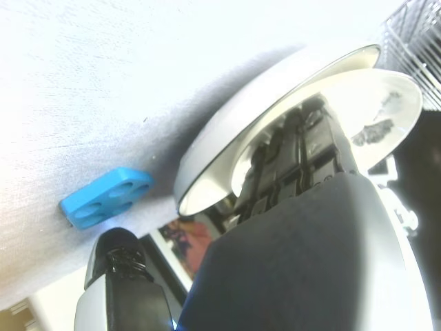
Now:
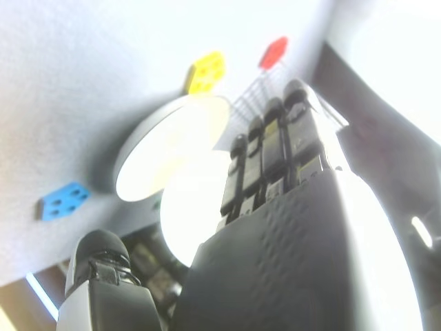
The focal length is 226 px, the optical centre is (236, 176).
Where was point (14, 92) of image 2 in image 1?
out of view
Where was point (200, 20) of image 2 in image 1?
out of view
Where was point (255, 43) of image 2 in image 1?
out of view
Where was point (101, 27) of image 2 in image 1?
out of view
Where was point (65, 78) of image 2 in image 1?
out of view
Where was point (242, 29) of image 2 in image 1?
out of view
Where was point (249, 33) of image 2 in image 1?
out of view
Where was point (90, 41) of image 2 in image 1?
out of view
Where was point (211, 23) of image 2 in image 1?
out of view
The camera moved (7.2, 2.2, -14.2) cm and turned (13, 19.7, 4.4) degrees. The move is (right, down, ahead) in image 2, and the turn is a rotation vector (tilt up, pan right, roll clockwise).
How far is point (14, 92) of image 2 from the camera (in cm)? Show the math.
Match in image 1: out of view, so can't triangulate
Estimated depth ≈ 12.6 cm
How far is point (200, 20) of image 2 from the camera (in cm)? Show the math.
Match in image 1: out of view, so can't triangulate
Estimated depth ≈ 19.6 cm
